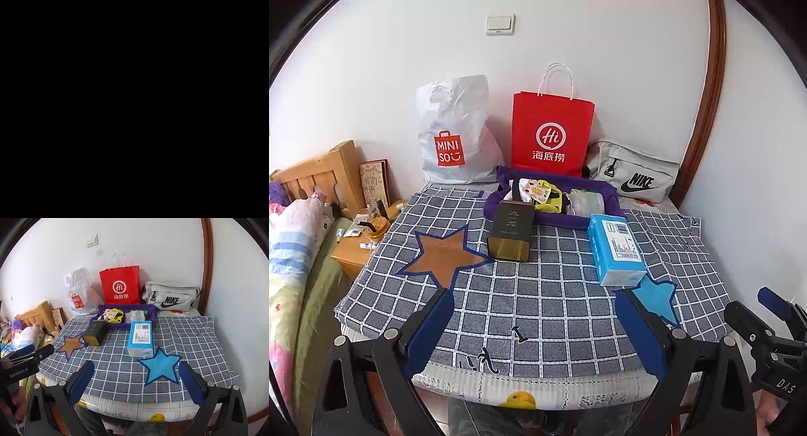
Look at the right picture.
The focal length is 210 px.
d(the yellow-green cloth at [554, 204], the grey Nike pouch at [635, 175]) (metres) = 0.313
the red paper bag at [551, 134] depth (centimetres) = 54.4
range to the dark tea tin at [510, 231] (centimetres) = 37.8
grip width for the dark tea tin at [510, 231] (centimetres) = 7.6
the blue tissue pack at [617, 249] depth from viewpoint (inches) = 14.9
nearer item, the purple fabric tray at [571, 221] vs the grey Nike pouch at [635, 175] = purple fabric tray
